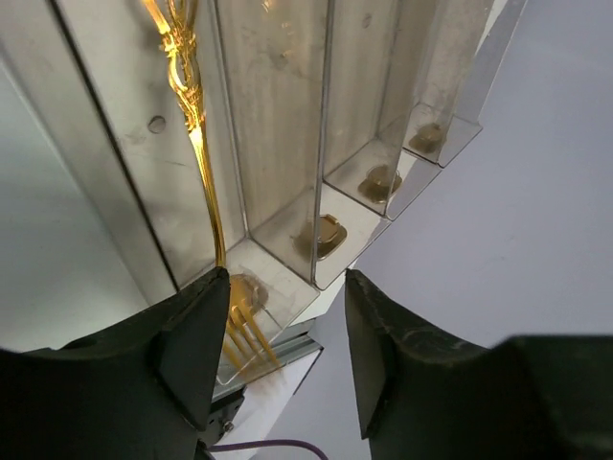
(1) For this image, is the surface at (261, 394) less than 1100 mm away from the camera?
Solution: Yes.
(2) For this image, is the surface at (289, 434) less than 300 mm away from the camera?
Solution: No.
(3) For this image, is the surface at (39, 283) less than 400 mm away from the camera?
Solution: Yes.
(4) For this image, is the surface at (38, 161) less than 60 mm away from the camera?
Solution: No.
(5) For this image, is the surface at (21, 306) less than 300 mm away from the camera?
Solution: Yes.
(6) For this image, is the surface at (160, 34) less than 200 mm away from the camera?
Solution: Yes.
